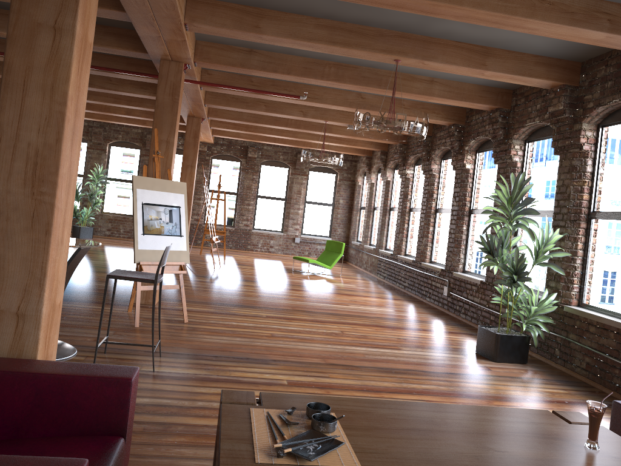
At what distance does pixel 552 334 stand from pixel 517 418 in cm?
404

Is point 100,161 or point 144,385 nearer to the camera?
point 144,385

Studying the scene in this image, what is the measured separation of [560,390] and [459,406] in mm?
3060

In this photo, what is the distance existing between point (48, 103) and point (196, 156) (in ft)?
28.9

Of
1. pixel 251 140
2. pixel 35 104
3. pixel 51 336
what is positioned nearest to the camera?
pixel 35 104

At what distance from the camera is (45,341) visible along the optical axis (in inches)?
98.2

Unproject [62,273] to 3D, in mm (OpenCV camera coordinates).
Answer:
(-1216, 320, 2638)

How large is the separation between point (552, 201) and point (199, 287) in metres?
5.31

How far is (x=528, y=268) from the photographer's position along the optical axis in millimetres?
6956

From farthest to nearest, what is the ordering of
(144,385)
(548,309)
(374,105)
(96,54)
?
(96,54), (548,309), (374,105), (144,385)

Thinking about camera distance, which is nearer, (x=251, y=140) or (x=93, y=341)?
(x=93, y=341)

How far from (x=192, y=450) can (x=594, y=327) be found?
425 centimetres

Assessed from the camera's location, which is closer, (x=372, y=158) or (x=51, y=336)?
(x=51, y=336)

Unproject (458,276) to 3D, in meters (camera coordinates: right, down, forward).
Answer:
(2.36, 1.10, 8.58)

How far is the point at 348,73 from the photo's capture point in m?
7.10

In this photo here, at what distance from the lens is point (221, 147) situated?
15935 millimetres

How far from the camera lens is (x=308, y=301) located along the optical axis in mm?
8422

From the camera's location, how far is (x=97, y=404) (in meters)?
2.23

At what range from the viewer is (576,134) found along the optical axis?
19.5 feet

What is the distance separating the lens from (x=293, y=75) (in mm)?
6998

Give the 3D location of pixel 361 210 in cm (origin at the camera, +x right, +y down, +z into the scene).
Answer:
(153, 8, 1599)

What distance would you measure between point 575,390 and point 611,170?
231 centimetres

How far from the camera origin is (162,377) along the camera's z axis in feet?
13.4
